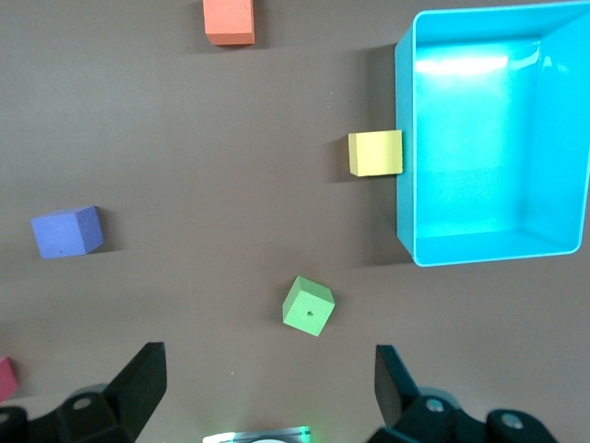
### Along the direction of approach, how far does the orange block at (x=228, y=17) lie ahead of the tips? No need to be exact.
About 32 cm.

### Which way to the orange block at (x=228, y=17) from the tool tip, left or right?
Left.

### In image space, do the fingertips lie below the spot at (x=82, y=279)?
Yes.

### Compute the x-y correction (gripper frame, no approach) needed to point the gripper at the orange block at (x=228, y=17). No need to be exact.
7 cm left, 28 cm up.

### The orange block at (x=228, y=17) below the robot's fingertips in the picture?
No.

